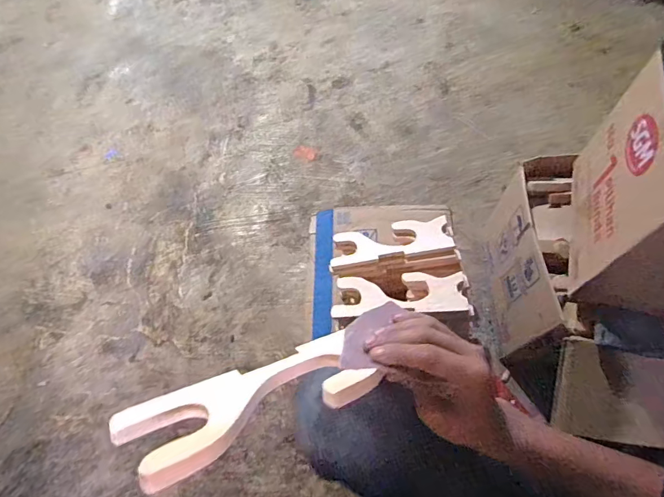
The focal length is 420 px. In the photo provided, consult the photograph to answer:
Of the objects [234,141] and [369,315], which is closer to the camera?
[369,315]

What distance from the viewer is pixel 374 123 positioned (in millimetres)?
1083

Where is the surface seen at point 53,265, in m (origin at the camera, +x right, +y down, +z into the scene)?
(-0.621, 0.038, 0.962)

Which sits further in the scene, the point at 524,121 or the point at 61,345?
the point at 524,121

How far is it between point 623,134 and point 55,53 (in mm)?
1491

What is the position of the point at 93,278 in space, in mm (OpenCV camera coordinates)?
(-523, 66, 944)

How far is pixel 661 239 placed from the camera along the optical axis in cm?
47.5

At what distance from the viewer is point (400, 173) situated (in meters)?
0.996

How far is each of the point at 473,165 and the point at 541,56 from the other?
1.481 ft

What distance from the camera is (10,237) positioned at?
1019 mm

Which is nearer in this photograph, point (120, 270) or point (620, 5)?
point (120, 270)

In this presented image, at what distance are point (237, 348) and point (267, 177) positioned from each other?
0.419m

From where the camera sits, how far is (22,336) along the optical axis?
0.888 meters

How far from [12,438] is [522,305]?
0.936 metres

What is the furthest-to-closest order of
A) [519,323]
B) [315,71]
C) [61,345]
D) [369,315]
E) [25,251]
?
[315,71], [25,251], [61,345], [519,323], [369,315]

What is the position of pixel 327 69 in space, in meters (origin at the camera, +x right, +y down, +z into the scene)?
(-0.011, -0.507, 1.176)

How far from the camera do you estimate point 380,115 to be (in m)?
1.095

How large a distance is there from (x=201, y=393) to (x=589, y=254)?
48.2cm

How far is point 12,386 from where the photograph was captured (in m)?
0.838

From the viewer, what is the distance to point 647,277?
514 millimetres

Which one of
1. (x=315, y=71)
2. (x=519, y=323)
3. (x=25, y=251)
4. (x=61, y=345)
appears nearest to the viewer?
(x=519, y=323)

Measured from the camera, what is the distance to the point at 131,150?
3.568 ft

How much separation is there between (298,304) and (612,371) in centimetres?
55.3
